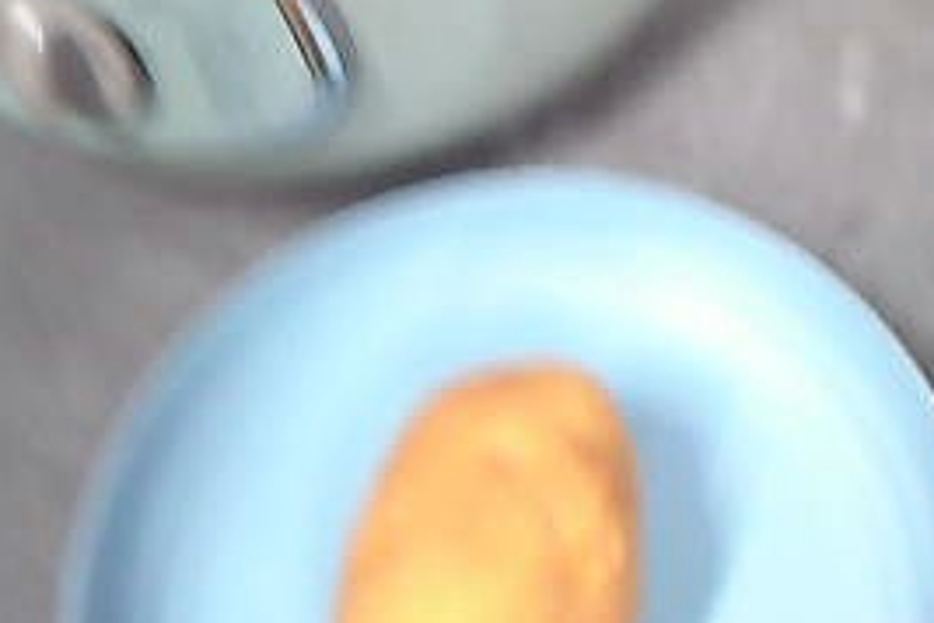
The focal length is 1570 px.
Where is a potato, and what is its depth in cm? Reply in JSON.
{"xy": [487, 603], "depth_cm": 30.3}
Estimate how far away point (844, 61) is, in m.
0.432
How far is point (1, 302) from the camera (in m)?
0.432
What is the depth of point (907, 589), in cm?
34.5
